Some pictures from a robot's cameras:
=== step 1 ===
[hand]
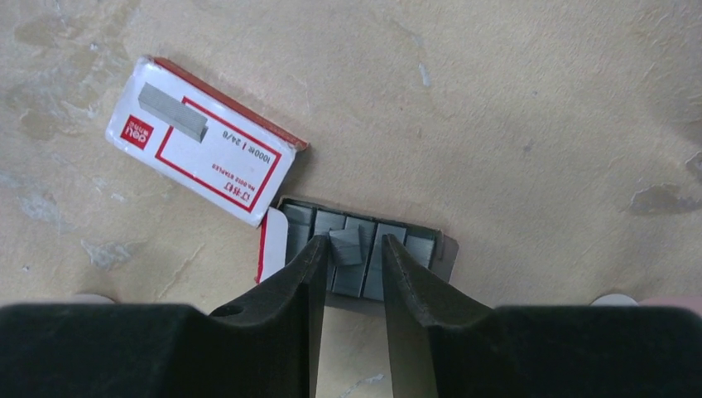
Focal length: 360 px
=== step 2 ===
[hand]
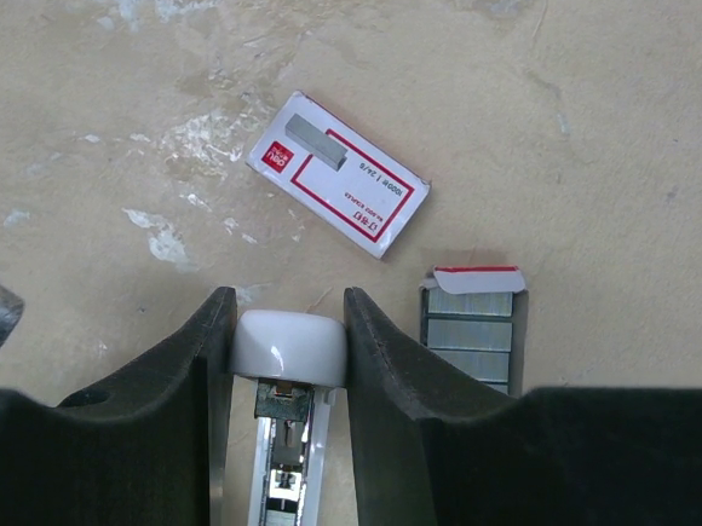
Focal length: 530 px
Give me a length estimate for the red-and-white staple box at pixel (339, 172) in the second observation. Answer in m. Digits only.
0.069

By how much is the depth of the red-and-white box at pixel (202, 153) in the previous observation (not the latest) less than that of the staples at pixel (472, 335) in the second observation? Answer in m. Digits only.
0.080

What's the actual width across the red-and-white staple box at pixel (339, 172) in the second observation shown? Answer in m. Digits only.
0.036

